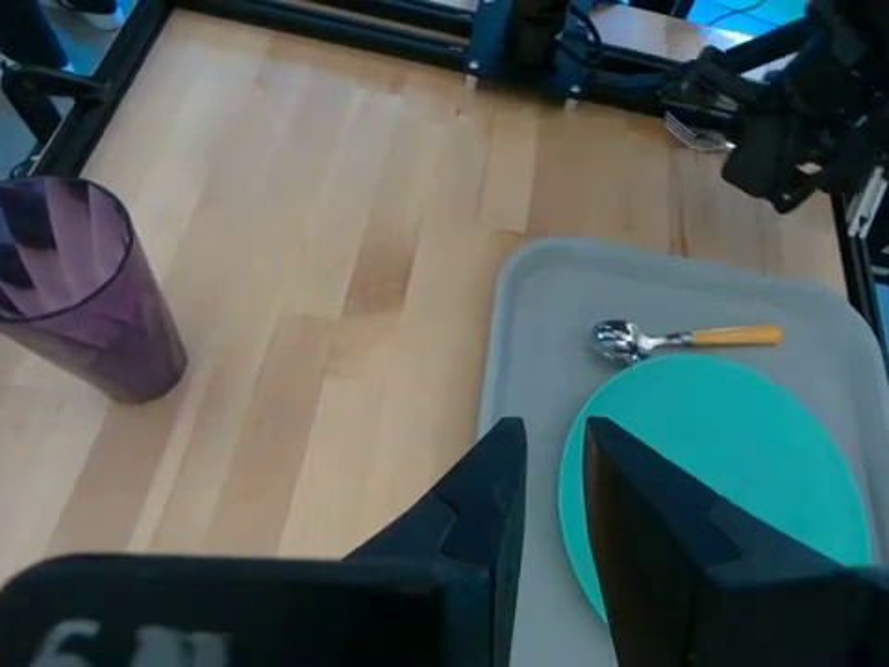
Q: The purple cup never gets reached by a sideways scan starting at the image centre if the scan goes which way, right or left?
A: right
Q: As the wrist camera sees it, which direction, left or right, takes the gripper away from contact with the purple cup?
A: right
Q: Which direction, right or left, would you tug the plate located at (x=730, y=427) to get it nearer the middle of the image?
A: left
